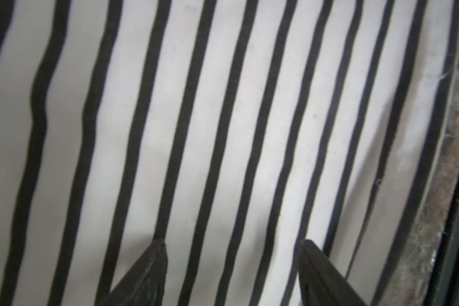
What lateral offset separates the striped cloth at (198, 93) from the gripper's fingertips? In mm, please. Left 16 mm
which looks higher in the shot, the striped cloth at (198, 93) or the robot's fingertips The striped cloth at (198, 93)
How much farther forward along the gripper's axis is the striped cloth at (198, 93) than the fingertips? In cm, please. ~3.3 cm
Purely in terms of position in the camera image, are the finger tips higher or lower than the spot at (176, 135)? Lower
